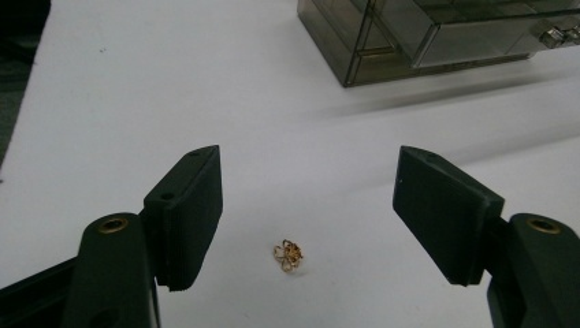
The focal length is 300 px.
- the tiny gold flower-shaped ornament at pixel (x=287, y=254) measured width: 1.5 centimetres
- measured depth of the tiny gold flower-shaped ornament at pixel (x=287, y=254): 17.7 centimetres
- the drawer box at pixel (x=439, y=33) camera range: 16.9 centimetres
